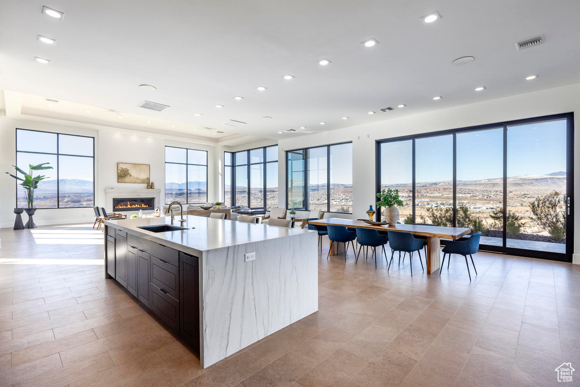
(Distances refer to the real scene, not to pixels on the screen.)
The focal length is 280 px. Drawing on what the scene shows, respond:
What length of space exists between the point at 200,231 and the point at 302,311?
138 cm

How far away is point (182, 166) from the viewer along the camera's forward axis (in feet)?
44.3

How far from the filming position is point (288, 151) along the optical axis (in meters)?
10.4

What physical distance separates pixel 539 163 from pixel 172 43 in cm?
680

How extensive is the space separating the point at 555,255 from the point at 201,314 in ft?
21.3

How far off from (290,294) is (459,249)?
9.82ft

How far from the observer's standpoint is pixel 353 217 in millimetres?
8547

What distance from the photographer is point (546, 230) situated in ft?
17.9

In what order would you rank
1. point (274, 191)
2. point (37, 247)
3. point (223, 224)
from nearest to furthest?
point (223, 224)
point (37, 247)
point (274, 191)

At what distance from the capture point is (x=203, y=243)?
2324 millimetres

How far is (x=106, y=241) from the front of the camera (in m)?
4.14

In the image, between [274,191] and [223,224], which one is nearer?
[223,224]

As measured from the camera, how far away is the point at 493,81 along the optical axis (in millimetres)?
4848

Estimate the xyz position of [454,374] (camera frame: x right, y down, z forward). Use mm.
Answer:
(1159, 1276, 1987)

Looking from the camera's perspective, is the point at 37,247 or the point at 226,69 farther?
the point at 37,247

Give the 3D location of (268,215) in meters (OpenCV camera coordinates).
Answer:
(-0.78, 0.77, 10.09)

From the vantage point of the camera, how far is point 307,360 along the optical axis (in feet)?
7.13

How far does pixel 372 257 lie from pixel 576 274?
3057 millimetres

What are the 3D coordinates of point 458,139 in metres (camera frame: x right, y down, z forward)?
(3.88, -1.25, 6.50)

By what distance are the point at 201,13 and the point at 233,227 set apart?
2.35 m

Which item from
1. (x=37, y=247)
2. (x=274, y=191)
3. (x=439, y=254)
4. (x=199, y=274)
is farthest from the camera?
(x=274, y=191)

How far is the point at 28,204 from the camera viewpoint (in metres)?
9.45

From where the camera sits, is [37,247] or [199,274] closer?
[199,274]
